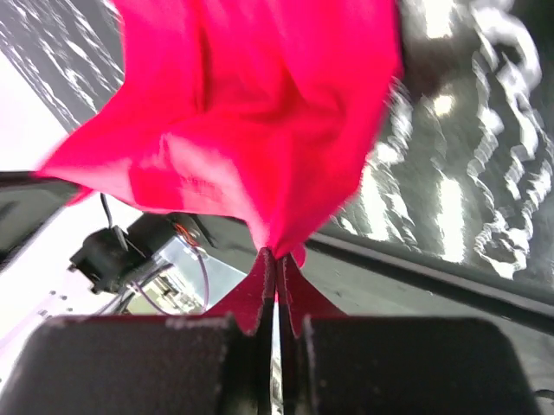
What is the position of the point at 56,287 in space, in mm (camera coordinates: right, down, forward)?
(-295, 101, 443)

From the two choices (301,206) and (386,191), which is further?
(386,191)

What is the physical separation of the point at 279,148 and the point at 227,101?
0.07 m

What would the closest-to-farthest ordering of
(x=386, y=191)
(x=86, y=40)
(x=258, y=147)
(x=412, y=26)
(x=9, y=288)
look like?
(x=412, y=26) → (x=258, y=147) → (x=386, y=191) → (x=86, y=40) → (x=9, y=288)

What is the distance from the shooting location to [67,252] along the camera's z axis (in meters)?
0.74

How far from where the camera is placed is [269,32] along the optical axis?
17.7 centimetres

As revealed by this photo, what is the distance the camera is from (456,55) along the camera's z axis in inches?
5.35

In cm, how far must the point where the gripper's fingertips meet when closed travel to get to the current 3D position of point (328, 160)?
5.1

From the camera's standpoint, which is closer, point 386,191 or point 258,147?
point 258,147

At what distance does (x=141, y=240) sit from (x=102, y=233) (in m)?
0.05

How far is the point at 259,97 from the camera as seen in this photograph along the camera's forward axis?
19.6 centimetres

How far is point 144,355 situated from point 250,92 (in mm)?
188

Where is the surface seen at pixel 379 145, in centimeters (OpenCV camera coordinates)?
(5.6, -3.7, 19.2)

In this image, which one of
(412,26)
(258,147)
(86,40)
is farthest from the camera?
(86,40)

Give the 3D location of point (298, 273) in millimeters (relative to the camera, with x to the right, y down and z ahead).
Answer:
(6, 20, 111)

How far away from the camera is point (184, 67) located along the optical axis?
0.726 ft

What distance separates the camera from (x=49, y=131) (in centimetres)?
65.7

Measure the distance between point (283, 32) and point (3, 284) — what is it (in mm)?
777

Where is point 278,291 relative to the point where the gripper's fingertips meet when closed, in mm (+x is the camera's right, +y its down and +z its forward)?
(1, 4, -52)

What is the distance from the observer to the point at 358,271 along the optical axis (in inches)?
11.71

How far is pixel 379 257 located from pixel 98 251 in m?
0.38

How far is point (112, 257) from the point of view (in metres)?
0.46

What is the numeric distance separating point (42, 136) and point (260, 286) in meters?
0.74

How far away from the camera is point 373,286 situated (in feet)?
0.97

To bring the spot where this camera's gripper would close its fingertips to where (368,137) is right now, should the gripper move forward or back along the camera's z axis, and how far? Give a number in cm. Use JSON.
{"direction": "forward", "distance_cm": 1.9}

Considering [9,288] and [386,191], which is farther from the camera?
[9,288]

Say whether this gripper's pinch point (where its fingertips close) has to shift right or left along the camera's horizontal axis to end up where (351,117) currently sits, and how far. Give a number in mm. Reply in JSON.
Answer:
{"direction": "right", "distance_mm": 37}
